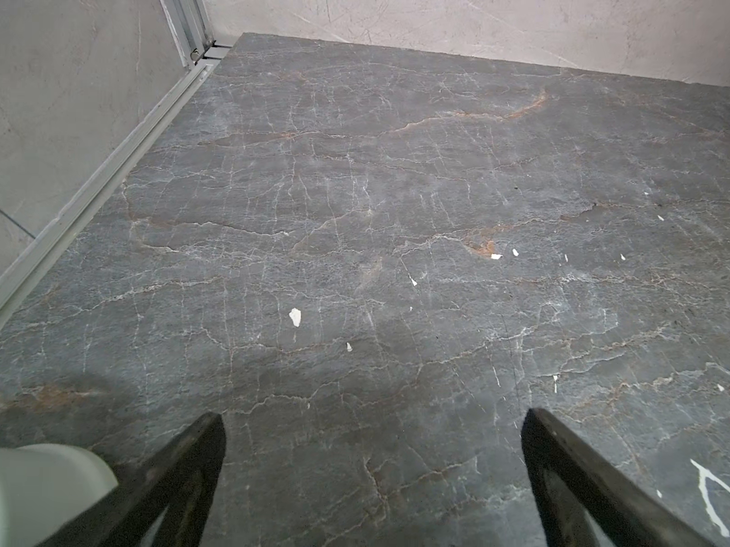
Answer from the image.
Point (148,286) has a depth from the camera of 18.1 cm.
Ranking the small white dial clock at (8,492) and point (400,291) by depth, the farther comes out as point (400,291).
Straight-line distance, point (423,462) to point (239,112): 28.5 cm.
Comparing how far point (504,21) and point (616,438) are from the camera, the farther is point (504,21).
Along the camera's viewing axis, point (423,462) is 13.7 cm out.
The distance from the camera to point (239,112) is 27.1 cm.
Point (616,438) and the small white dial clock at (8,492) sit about 22.4 cm from each other.
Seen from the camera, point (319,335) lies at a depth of 16.8 cm.
